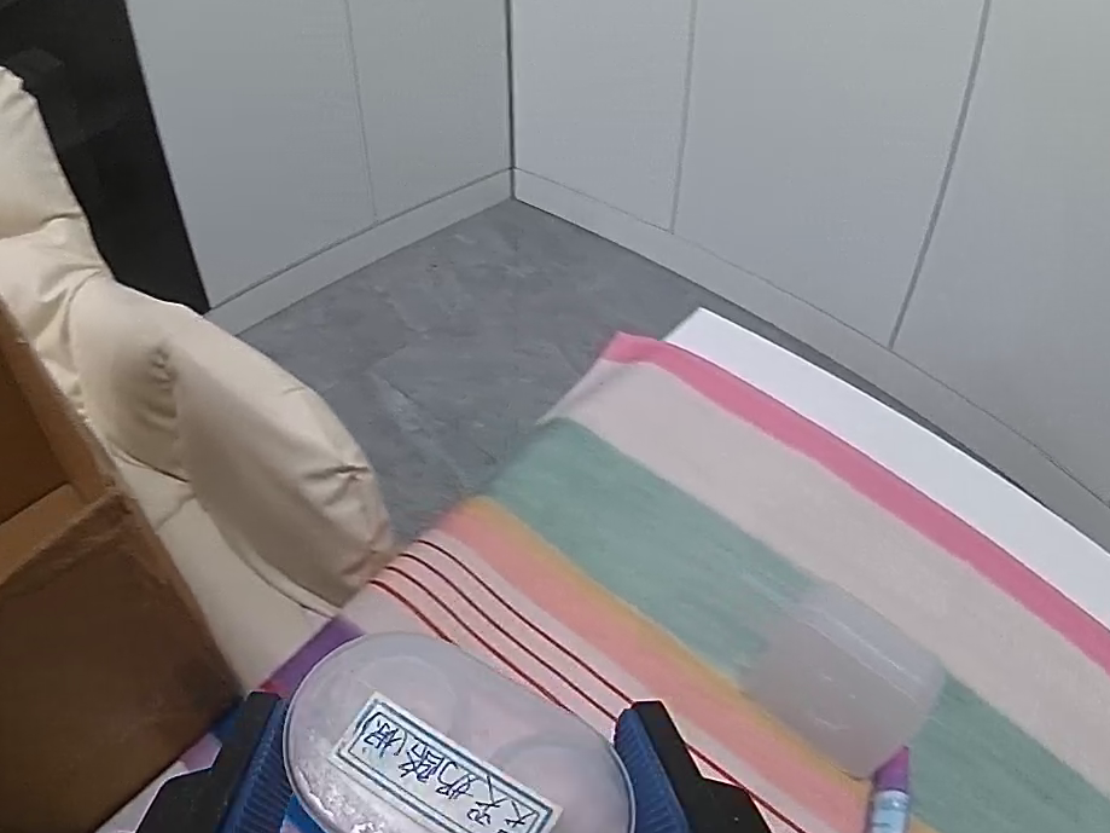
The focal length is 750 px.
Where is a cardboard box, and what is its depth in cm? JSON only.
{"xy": [45, 664], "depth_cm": 23.9}
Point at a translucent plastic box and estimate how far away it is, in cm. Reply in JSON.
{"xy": [481, 799], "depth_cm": 11.0}
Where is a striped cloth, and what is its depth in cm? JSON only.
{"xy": [622, 565], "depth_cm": 39.7}
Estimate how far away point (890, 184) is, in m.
0.893
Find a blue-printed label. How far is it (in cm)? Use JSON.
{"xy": [414, 767], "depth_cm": 11.3}
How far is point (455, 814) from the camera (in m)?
0.109
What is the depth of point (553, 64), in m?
1.245
